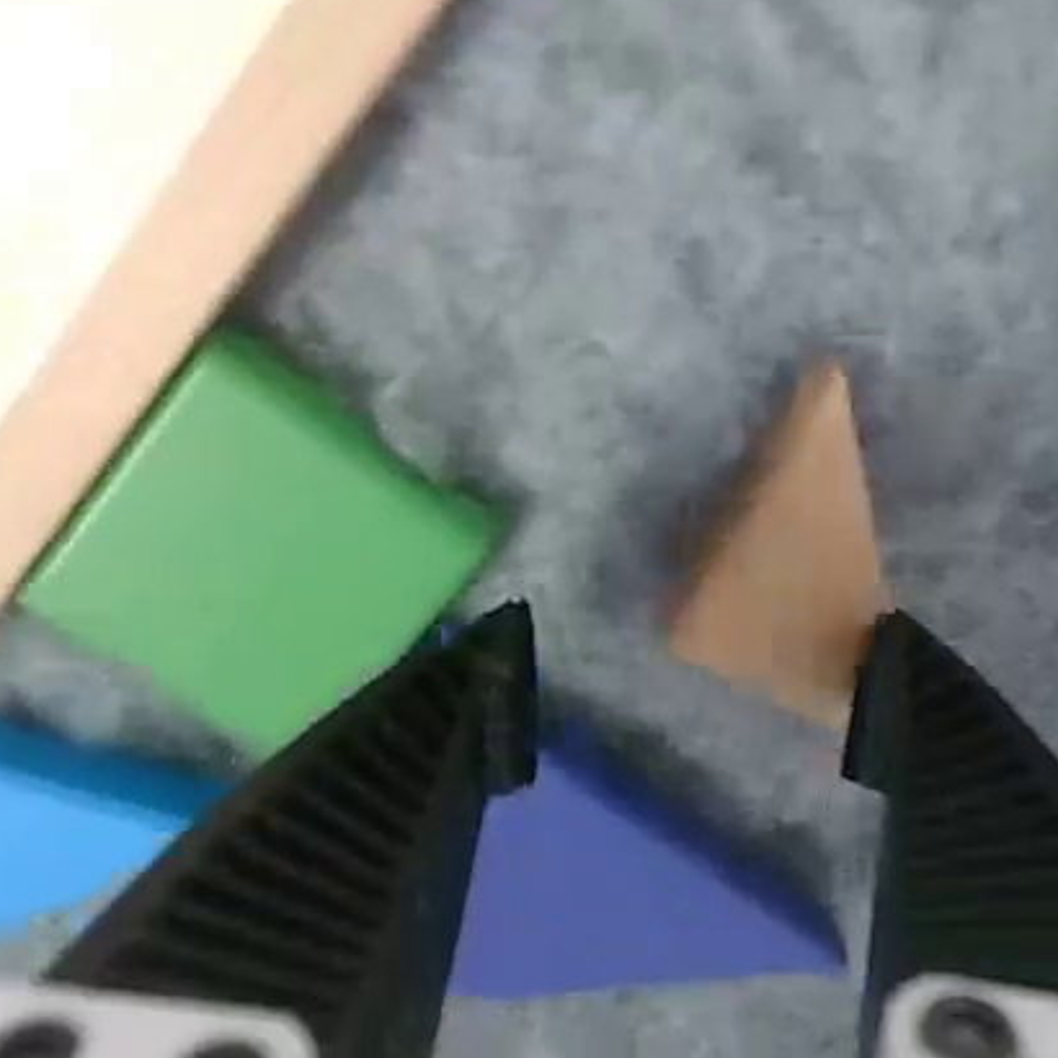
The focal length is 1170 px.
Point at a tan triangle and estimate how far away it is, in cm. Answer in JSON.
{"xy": [788, 550], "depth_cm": 11.9}
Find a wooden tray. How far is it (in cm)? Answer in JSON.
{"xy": [223, 256], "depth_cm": 10.6}
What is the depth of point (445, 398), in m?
0.121
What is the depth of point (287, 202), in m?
0.104
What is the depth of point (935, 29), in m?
0.107
